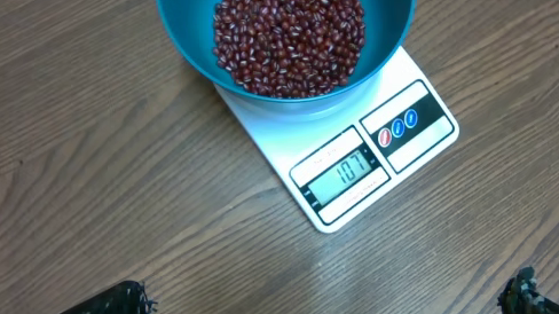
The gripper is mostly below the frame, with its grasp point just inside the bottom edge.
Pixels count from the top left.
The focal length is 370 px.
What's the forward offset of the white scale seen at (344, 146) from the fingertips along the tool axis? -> 0.213 m
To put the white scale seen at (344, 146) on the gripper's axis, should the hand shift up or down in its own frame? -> Down
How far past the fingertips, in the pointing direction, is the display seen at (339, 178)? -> 0.199 m
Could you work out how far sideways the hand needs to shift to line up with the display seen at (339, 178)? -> Right: 0.009 m
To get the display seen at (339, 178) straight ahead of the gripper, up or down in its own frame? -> Down
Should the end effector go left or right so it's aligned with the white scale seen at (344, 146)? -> Right
